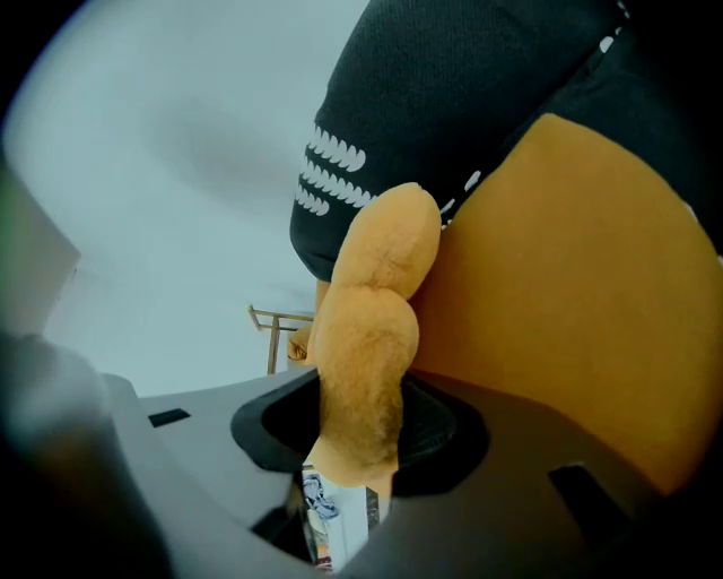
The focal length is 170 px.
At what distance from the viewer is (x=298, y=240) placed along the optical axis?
0.456m

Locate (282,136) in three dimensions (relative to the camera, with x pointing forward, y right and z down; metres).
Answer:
(0.257, -0.157, -0.297)

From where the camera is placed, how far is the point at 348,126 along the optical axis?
216mm

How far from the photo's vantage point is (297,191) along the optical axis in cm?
34.7

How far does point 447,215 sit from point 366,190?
0.558 ft

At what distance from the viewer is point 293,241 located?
1.556 ft

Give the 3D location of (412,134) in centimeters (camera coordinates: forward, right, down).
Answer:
(20.9, 7.9, -23.6)

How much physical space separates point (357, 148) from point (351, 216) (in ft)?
0.463

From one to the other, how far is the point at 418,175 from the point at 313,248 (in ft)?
1.049

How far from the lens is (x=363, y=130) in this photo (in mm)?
218

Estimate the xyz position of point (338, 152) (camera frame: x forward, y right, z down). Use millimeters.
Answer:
(253, -42, -234)

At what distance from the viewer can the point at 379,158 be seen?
25.2 centimetres

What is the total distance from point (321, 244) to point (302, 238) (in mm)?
58

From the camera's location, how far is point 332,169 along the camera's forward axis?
28.2cm

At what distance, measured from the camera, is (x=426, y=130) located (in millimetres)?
201

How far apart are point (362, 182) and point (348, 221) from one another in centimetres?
9.5

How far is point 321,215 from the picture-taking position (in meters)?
0.372
